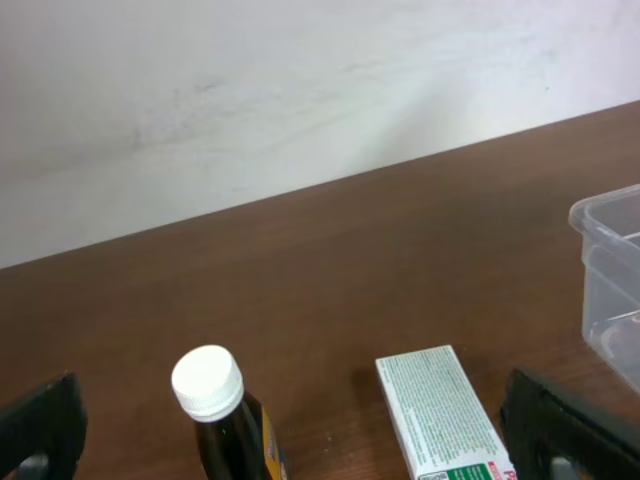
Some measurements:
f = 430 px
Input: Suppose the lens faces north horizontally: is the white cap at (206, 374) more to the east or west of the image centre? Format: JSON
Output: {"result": "west"}
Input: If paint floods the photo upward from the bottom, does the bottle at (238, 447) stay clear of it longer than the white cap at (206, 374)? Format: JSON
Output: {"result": "no"}
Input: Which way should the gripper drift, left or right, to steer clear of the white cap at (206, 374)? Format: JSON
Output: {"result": "right"}
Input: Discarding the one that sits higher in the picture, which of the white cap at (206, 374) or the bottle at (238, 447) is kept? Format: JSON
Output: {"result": "the bottle"}
